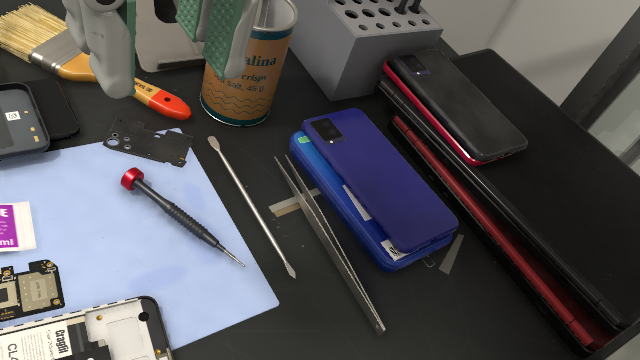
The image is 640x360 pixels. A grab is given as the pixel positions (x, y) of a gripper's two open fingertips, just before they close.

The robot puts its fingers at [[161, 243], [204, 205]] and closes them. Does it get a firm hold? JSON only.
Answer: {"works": true}

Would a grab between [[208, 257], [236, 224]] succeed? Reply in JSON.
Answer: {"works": false, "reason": "off_balance"}

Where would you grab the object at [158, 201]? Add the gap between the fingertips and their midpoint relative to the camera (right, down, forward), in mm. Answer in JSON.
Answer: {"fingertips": [[170, 236], [195, 211]], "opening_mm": 32, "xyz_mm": [-105, 34, 420]}

